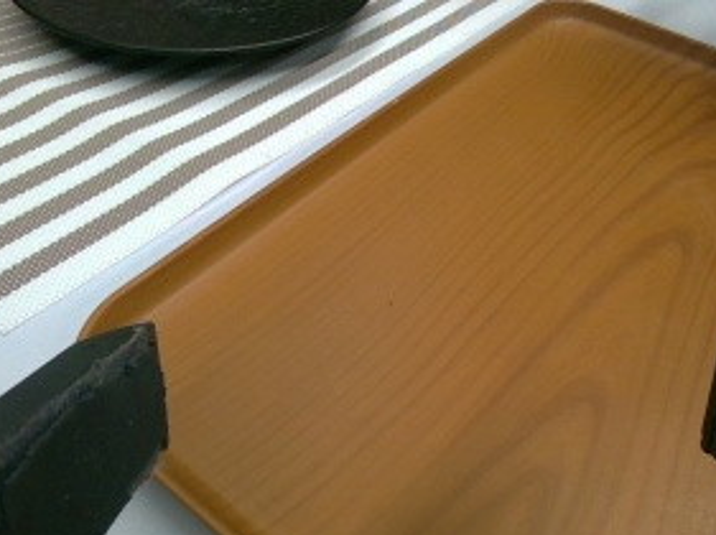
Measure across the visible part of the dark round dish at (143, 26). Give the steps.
Physical size ≈ 14.2 cm
Opposite edges: (49, 28), (335, 28)
Size in the image = 335 − 49 = 286 px
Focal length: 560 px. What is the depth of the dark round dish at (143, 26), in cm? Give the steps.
Distance from the camera = focal length × physical size / size in the image = 560 × 14.2 / 286 = 27.8 cm
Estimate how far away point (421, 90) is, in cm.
28.1
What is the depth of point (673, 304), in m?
0.216
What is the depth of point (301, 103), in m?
0.285
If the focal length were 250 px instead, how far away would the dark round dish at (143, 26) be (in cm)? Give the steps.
Distance from the camera = focal length × physical size / size in the image = 250 × 14.2 / 286 = 12.4 cm
